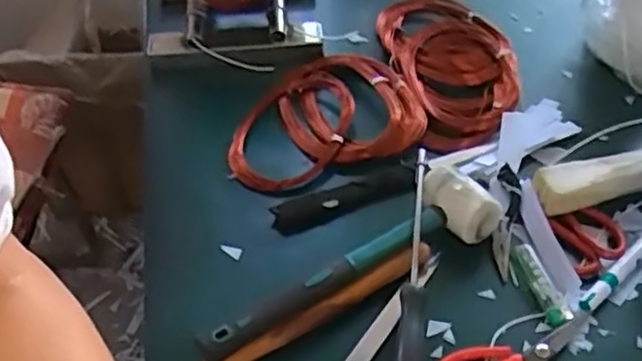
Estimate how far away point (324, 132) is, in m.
0.727
